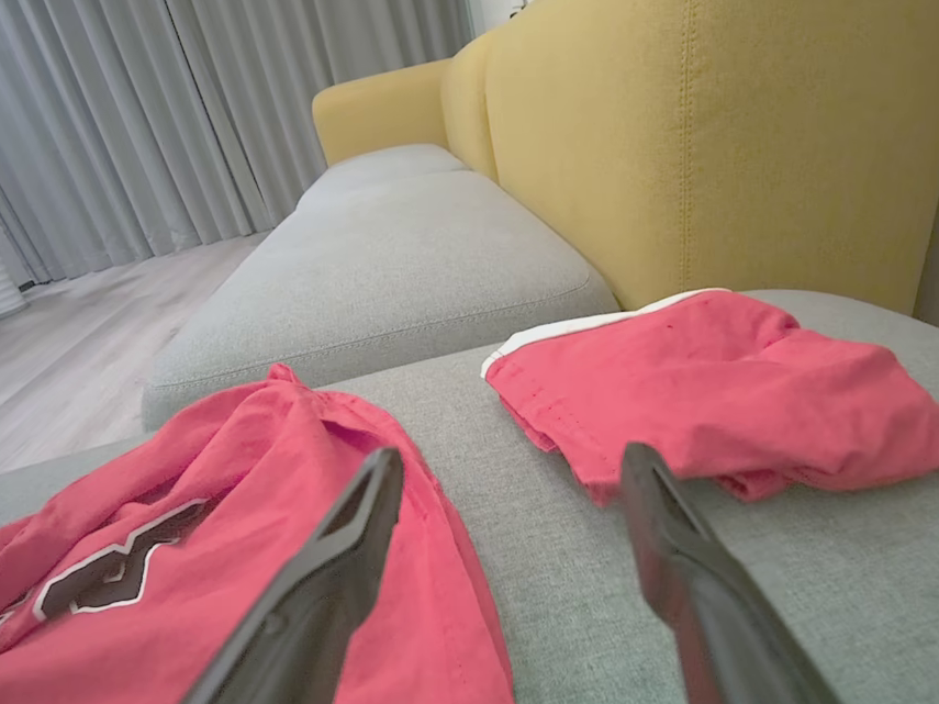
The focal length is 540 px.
Operator: Wider than 100 mm? I mean the garment at <770, 406>. Answer yes or no.
Robot: yes
Operator: Depth-wise, the grey cushion at <399, 275> or the mustard yellow sofa backrest at <706, 119>: which comes first? Answer in a sentence.
Robot: Checking the grey cushion at <399, 275> against the mustard yellow sofa backrest at <706, 119>, the one with less depth is the mustard yellow sofa backrest.
Operator: Distance of the garment at <770, 406> from the lens? Answer in a sentence.
Robot: The z-distance from the camera to the garment at <770, 406> is 208 mm.
